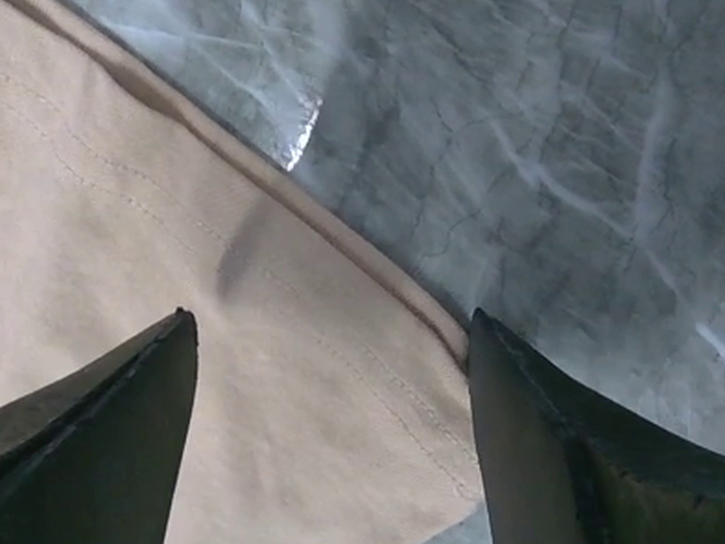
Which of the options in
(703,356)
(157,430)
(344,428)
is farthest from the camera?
(344,428)

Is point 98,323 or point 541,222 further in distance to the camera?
point 98,323

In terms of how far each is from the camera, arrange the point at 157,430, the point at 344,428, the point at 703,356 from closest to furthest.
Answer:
the point at 157,430
the point at 703,356
the point at 344,428

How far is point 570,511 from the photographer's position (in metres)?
0.08

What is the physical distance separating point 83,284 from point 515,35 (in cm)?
11.2

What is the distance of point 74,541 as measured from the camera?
0.09 m

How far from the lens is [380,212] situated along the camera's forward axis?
144mm

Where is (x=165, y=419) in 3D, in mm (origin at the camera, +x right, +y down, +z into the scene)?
(-34, 26, 127)

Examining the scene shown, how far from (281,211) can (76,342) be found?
0.07m

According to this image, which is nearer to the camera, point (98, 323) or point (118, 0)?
point (118, 0)

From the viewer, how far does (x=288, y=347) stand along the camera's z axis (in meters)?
0.16

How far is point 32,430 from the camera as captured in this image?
87 mm

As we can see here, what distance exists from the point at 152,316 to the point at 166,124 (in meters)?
0.05

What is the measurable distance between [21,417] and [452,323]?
86 mm

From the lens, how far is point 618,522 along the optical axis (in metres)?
0.06

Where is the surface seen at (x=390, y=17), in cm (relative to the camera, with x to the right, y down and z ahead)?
(0.5, -4.6, 12.8)

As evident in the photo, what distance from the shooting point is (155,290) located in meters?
0.17

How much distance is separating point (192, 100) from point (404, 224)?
1.93 inches

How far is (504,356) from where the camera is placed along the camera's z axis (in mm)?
118

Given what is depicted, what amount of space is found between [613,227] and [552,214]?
1.1 centimetres

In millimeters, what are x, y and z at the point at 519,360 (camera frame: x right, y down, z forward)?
(25, 14, 115)

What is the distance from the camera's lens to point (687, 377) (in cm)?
14.5
